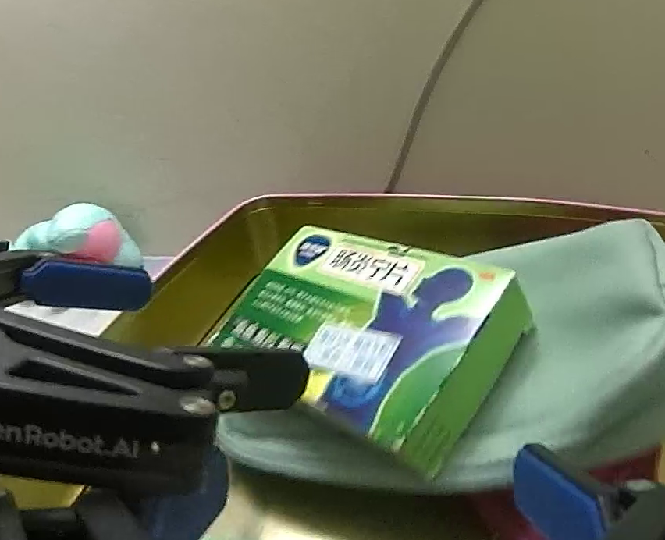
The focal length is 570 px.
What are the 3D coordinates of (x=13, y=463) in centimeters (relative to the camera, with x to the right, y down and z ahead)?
(-6.0, 3.4, 9.2)

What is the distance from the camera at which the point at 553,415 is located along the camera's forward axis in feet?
0.597

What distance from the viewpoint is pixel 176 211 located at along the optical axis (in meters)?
0.464

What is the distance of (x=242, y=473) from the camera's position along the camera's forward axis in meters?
0.271

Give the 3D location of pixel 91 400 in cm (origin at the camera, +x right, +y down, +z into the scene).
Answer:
(-4.5, 2.3, 10.0)

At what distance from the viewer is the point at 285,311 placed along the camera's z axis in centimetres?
25.6

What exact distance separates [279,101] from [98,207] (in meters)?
0.178

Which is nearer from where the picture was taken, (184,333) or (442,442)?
(442,442)

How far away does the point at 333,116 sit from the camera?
380 millimetres

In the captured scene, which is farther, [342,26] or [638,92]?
[342,26]

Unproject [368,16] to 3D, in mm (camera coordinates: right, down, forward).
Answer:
(19, -156, 334)

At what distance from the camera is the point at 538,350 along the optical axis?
209 mm

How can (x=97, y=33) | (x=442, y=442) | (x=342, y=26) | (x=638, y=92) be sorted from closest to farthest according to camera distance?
(x=442, y=442) < (x=638, y=92) < (x=342, y=26) < (x=97, y=33)

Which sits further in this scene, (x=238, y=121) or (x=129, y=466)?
(x=238, y=121)

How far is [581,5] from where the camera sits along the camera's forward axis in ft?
0.950

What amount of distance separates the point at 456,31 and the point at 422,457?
9.80 inches

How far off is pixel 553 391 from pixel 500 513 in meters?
0.054

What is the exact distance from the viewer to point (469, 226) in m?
0.338

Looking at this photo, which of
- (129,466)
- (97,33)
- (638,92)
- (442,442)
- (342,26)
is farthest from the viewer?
(97,33)

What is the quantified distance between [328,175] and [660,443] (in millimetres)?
290

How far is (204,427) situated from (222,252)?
0.259 meters

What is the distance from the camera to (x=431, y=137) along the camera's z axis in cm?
36.7

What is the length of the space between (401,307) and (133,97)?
0.992 feet
